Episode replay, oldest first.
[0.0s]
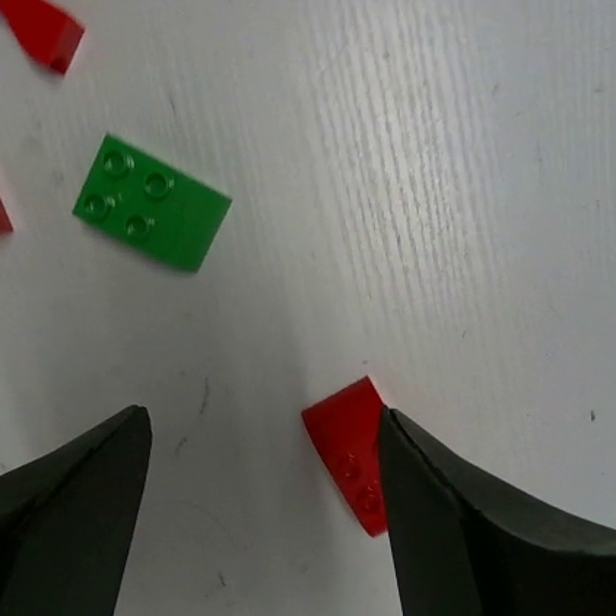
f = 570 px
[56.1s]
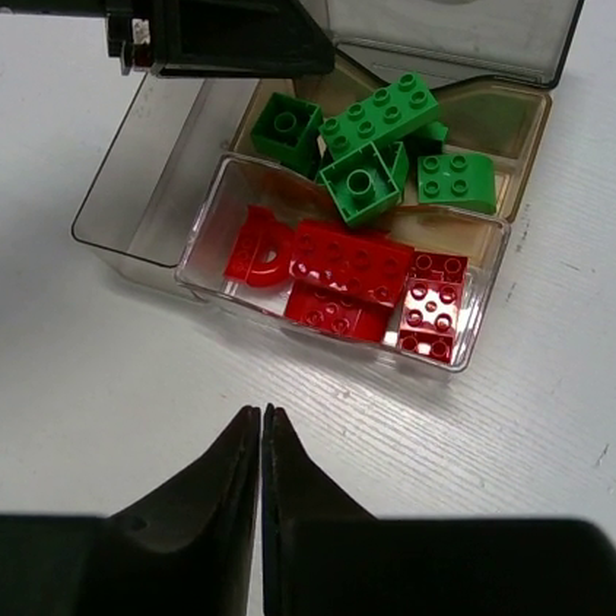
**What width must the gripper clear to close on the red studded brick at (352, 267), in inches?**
1.3

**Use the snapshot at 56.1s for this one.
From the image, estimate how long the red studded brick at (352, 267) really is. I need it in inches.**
2.6

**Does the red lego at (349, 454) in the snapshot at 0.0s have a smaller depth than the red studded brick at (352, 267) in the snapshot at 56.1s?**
yes

